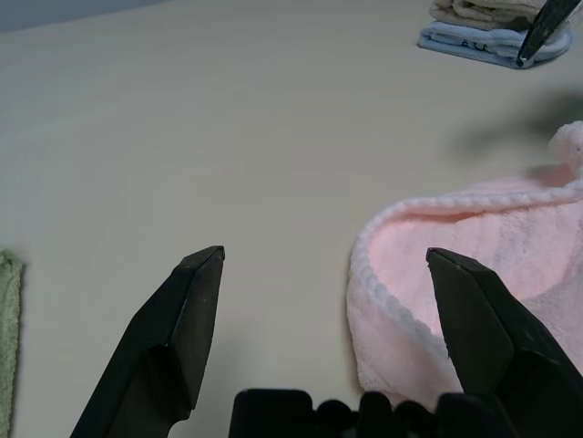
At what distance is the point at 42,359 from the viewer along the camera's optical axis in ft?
0.612

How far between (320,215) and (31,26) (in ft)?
2.921

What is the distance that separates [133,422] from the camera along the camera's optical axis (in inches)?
2.60

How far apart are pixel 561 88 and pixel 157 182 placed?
1.408 ft

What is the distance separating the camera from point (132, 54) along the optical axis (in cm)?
57.1

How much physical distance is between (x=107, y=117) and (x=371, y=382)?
0.389m

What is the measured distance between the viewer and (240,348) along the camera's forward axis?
0.607 feet

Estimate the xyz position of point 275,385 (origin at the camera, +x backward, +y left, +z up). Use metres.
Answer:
(-0.170, 0.007, -0.076)

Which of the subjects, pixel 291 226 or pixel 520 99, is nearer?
pixel 291 226

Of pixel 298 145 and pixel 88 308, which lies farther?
pixel 298 145

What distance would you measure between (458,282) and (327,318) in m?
0.105

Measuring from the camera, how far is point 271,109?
0.389 metres

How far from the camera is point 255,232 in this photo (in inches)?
9.67

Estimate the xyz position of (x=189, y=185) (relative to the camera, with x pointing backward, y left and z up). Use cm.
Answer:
(-29.3, 8.2, 3.1)

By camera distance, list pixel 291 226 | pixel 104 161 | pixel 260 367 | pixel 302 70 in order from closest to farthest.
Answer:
pixel 260 367, pixel 291 226, pixel 104 161, pixel 302 70

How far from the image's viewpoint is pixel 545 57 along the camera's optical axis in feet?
1.439

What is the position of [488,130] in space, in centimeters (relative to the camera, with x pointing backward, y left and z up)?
(-32.7, -18.1, 8.5)

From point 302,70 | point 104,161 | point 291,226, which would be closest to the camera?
point 291,226

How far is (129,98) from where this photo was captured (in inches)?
17.31

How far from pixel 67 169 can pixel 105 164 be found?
0.109 ft

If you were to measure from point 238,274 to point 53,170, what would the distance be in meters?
0.228

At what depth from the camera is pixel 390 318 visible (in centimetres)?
17.3

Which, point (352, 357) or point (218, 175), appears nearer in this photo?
point (352, 357)
